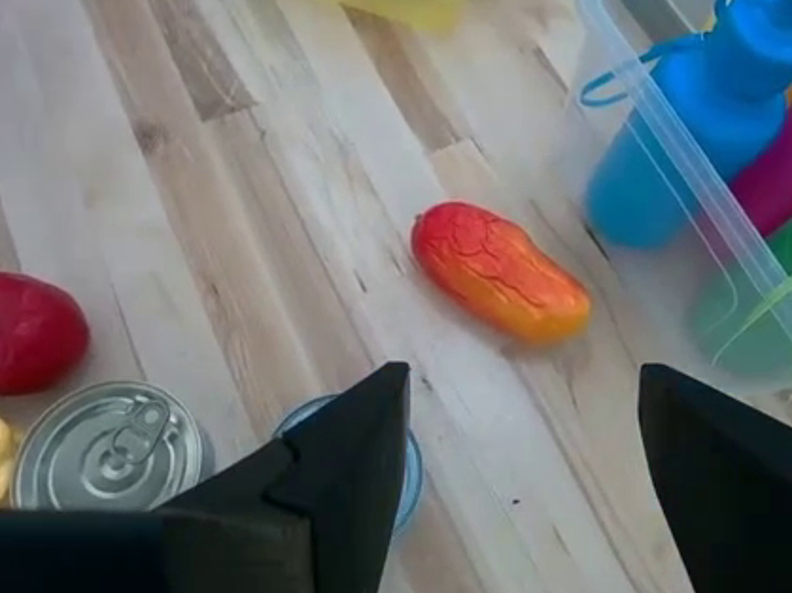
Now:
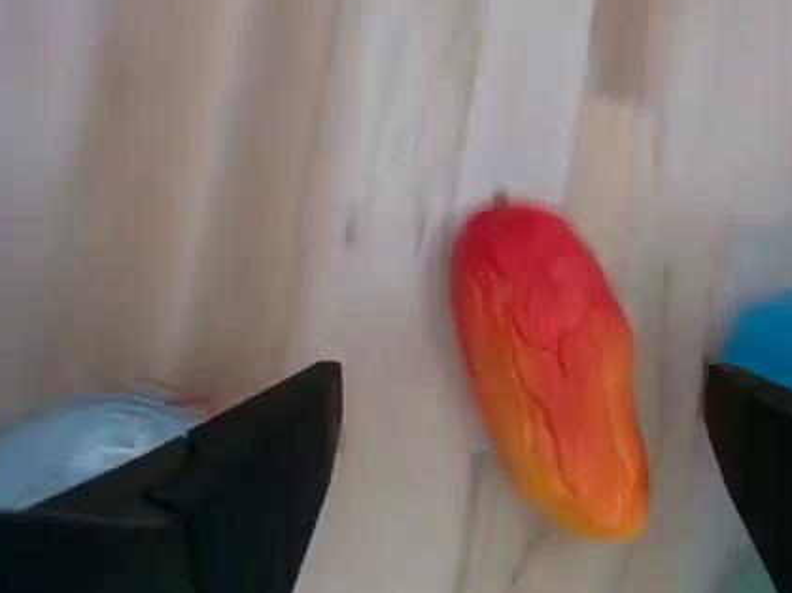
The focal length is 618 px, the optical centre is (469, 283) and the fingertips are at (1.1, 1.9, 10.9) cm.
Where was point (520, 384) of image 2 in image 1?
[479, 276]
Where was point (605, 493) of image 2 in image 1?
[557, 297]
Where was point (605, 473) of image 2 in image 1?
[548, 287]
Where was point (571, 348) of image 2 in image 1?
[490, 244]
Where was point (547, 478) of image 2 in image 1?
[526, 310]
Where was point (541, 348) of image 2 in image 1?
[476, 253]
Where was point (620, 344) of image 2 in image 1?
[513, 230]
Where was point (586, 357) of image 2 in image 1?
[501, 244]
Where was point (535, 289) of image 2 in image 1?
[455, 232]
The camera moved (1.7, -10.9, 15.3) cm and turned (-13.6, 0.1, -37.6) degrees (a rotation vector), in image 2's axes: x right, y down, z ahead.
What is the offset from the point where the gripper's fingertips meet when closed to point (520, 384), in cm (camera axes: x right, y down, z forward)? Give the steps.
In image 1: (479, 276)
Lens distortion: small
Without the rotation = (479, 276) rotated by (13.6, -0.1, 37.6) degrees = (528, 144)
Shift in y = 144 - 384 = -240 px
Pixels from centre = 144 - 283 = -139 px
Depth = (focal length * move down - pixels from centre * move ahead) / shift = (618 * (-10.9) - (-139) * 15.3) / (-240) = (-6736.2 - (-2126.7)) / (-240) = -4609.5 / (-240) = 19.2 cm
Right of the camera = (x - centre x) * depth / focal length = (520 - 469) * 19.2 / 618 = 1.6 cm
Down from the camera = (y - centre y) * depth / focal length = (384 - 283) * 19.2 / 618 = 3.1 cm
From the fingertips = (right, down, depth) - fingertips = (1.6, 3.1, 19.2) - (1.1, 1.9, 10.9) = (0.5, 1.2, 8.3) cm
Between the fingers? no
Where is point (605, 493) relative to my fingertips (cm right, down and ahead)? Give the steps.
In image 1: (557, 297)
Lens distortion: small
Without the rotation = (557, 297) rotated by (13.6, -0.1, 37.6) degrees = (577, 211)
Shift in y = 211 - 493 = -282 px
Pixels from centre = 211 - 283 = -72 px
Depth = (focal length * move down - pixels from centre * move ahead) / shift = (618 * (-10.9) - (-72) * 15.3) / (-282) = (-6736.2 - (-1101.6)) / (-282) = -5634.6 / (-282) = 20.0 cm
Right of the camera = (x - centre x) * depth / focal length = (605 - 469) * 20.0 / 618 = 4.4 cm
Down from the camera = (y - centre y) * depth / focal length = (493 - 283) * 20.0 / 618 = 6.8 cm
From the fingertips = (right, down, depth) - fingertips = (4.4, 6.8, 20.0) - (1.1, 1.9, 10.9) = (3.3, 4.9, 9.1) cm
Between the fingers? no
